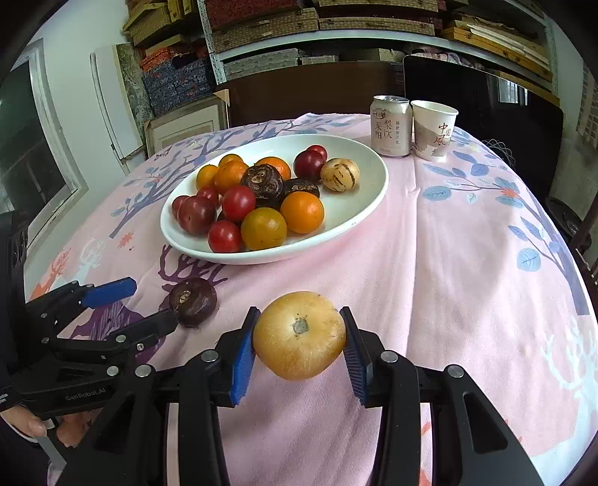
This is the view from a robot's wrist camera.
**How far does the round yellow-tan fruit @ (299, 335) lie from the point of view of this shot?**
0.094 m

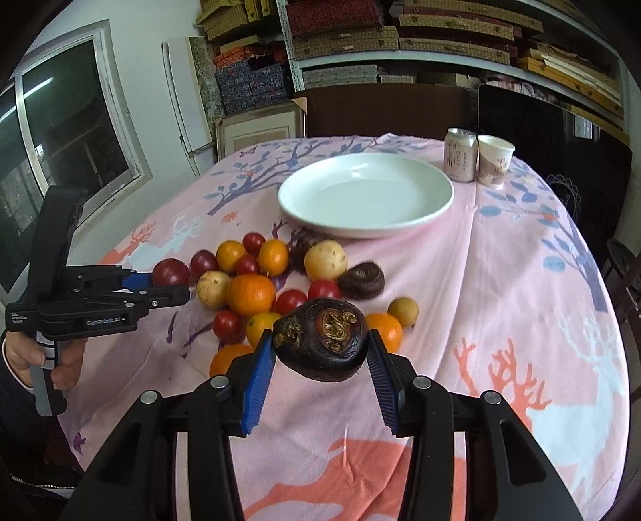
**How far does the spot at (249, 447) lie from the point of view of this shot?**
0.143 m

